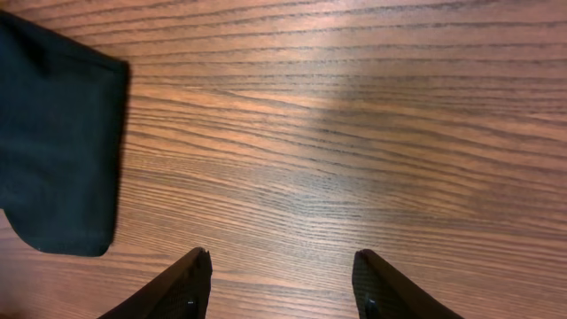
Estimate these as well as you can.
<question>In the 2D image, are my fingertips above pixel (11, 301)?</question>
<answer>yes</answer>
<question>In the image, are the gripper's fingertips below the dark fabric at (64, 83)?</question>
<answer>yes</answer>
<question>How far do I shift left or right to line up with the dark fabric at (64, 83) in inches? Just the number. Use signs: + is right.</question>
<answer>-6.9</answer>
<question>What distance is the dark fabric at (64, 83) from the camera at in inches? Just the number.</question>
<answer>9.0</answer>
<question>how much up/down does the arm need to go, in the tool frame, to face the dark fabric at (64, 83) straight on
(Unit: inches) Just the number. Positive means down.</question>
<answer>-1.2</answer>
